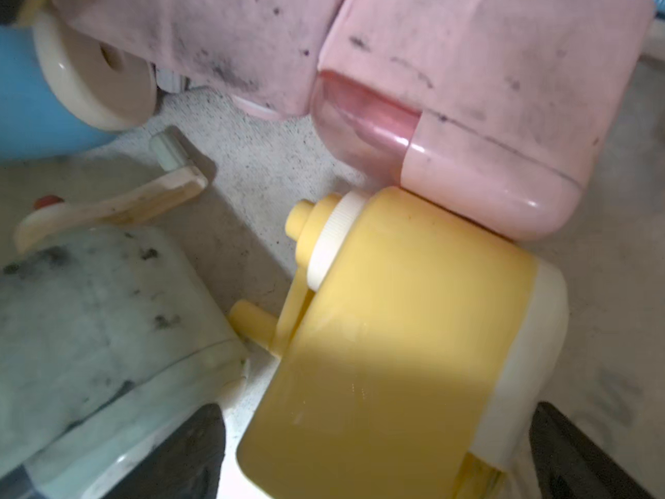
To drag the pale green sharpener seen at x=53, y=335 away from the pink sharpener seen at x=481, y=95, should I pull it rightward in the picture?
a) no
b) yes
a
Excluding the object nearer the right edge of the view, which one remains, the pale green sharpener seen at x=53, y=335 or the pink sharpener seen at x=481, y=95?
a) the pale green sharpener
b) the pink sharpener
a
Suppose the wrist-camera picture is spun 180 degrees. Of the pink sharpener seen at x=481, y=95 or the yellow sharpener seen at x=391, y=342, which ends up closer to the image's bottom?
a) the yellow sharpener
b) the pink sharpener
b
